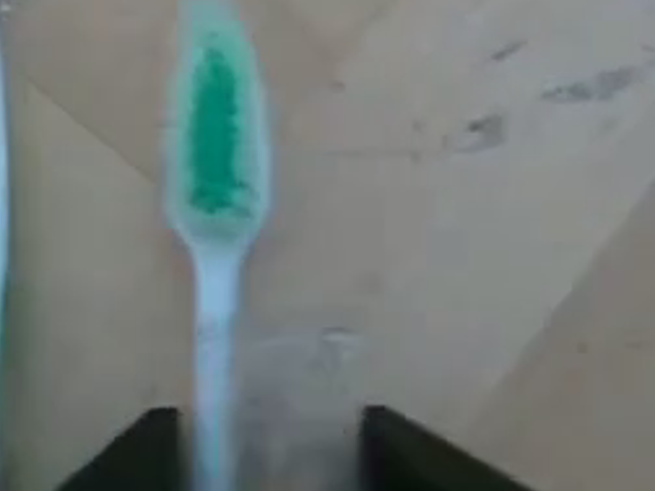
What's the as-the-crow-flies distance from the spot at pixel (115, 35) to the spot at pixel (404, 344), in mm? 53 mm
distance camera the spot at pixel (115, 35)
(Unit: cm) 10.6 cm
